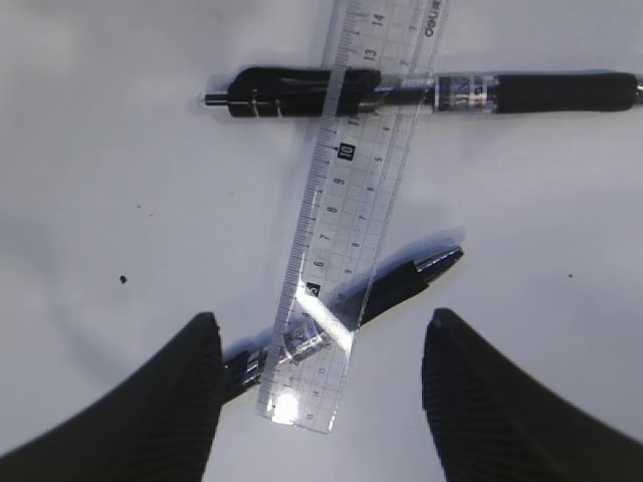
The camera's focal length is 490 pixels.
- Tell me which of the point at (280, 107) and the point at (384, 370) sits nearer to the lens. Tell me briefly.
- The point at (280, 107) is nearer.
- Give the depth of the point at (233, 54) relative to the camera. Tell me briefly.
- Roughly 0.164 m.
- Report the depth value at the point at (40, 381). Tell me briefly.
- It's 0.214 m away.
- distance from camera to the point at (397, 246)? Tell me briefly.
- The point at (397, 246) sits about 0.175 m away.
